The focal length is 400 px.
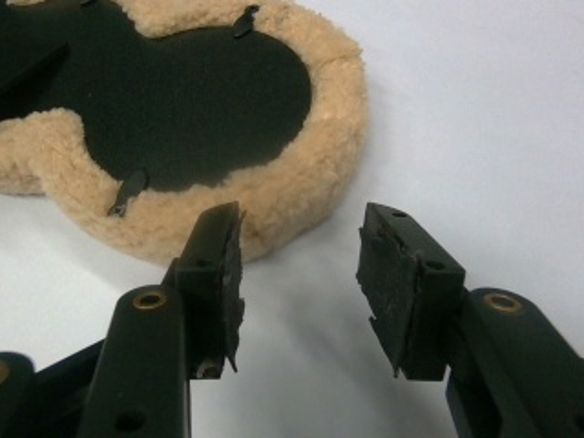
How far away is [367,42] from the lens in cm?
20.3

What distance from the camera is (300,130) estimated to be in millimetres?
139

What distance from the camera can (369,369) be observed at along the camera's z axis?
0.408 ft

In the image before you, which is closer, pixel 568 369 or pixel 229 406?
pixel 568 369

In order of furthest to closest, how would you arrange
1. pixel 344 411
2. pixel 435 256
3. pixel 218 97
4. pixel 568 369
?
pixel 218 97 > pixel 344 411 > pixel 435 256 > pixel 568 369

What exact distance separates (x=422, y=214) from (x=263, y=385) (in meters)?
0.08

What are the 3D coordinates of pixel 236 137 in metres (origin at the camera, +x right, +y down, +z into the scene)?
(-0.020, -0.028, 0.137)

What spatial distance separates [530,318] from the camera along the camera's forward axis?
0.218ft

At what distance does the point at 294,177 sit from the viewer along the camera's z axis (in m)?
0.13

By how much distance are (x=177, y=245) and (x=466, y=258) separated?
98 mm

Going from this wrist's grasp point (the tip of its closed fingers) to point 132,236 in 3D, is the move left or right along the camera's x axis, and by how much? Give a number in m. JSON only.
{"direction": "left", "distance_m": 0.051}

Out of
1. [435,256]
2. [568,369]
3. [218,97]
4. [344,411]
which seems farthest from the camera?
[218,97]

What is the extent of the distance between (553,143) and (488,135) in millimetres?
25

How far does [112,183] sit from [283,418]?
0.306 feet

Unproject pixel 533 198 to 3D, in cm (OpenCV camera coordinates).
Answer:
(8.9, -0.8, 15.4)

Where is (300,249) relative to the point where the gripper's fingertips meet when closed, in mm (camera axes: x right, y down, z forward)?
(3, 5, 33)

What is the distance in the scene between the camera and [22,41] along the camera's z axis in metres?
0.17

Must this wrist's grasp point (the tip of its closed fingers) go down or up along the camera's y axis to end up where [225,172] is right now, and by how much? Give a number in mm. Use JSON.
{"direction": "up", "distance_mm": 21}

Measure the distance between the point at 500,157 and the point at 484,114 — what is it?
2.4cm

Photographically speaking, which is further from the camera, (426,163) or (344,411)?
(426,163)

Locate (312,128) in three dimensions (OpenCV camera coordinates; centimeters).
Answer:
(0.7, -3.1, 13.7)

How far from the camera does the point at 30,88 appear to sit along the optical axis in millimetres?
157

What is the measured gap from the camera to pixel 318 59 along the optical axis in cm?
15.5

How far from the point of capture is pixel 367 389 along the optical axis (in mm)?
122

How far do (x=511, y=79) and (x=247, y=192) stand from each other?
140mm

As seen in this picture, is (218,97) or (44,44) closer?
(218,97)

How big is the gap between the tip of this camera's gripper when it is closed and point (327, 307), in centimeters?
3.4
